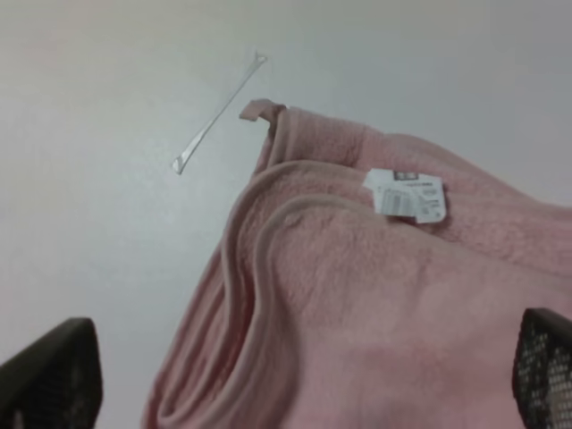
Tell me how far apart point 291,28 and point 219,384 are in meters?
0.210

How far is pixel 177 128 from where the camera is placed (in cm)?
33.5

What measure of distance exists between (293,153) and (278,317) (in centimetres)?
7.7

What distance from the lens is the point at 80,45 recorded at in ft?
1.179

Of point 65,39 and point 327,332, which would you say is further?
point 65,39

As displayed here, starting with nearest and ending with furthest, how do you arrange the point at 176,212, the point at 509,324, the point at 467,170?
the point at 509,324 < the point at 467,170 < the point at 176,212

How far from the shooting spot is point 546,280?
0.227m

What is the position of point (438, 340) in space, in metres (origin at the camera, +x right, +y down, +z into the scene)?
(0.062, 0.052, 0.227)

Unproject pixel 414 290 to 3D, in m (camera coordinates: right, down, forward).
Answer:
(0.055, 0.033, 0.238)

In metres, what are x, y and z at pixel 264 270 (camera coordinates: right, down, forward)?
(-0.011, 0.026, 0.252)

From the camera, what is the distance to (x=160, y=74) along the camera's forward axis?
34.4cm

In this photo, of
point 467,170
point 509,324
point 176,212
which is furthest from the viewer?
point 176,212

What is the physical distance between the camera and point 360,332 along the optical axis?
240mm

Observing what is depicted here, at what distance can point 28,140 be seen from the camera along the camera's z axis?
355mm

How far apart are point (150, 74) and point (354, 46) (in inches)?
5.06

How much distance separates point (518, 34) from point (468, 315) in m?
0.167

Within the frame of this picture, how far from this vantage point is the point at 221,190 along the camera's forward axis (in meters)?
0.322

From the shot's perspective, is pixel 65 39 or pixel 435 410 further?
pixel 65 39

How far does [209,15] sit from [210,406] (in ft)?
0.772

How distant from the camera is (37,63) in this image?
0.363 meters

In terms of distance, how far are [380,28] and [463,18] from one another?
46mm

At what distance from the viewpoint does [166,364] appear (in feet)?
0.860

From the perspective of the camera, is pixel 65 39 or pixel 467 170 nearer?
pixel 467 170
